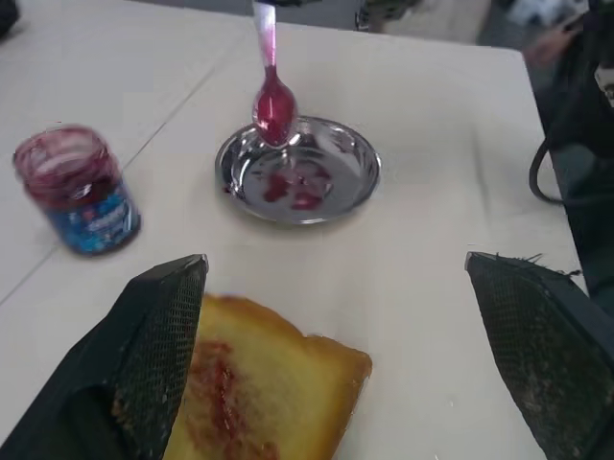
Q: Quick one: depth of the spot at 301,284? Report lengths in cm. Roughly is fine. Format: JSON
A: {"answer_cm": 27}
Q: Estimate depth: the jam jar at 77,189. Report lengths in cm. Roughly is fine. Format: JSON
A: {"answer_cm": 23}
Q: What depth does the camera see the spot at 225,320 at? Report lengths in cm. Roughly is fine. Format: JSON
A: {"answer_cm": 22}
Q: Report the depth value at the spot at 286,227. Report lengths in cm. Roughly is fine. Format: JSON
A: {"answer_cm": 30}
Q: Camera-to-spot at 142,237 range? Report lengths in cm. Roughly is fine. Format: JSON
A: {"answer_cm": 29}
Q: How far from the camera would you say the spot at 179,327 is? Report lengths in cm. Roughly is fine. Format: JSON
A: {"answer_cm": 8}
